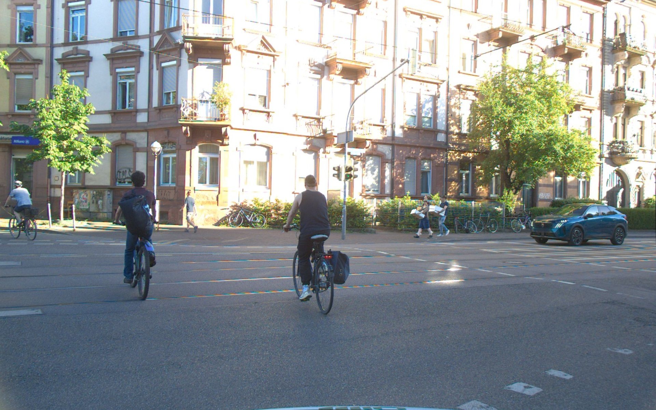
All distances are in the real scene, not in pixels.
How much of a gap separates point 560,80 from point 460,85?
18.3 feet

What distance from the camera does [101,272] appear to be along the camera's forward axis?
34.8 ft

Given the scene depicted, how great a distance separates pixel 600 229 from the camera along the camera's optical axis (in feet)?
73.6

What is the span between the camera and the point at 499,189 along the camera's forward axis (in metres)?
35.7

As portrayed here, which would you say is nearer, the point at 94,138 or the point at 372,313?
the point at 372,313

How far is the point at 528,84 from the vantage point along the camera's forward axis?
31667 mm

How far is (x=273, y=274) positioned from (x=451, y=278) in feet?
11.6

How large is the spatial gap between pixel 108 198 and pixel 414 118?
678 inches

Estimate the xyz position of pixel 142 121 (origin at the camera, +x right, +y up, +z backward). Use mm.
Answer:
(-9692, 3869, -28047)

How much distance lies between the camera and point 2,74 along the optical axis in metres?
30.5

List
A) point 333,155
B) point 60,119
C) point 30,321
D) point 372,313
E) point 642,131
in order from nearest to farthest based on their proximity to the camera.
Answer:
point 30,321 < point 372,313 < point 60,119 < point 333,155 < point 642,131

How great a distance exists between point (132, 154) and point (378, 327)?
25.0 metres

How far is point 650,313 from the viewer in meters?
8.09

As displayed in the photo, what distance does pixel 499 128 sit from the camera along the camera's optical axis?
2864 cm

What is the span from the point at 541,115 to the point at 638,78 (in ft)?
61.4

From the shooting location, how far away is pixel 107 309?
699 cm

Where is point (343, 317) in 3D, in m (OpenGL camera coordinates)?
(0.13, -1.38, -6.93)

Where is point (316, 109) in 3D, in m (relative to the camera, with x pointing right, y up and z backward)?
(-0.90, 4.58, -28.85)

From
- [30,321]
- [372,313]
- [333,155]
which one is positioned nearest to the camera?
[30,321]

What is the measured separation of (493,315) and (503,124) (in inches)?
933

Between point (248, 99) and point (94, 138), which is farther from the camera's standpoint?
point (248, 99)

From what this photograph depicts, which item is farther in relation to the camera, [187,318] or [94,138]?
[94,138]

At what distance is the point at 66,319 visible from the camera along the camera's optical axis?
6.31 meters
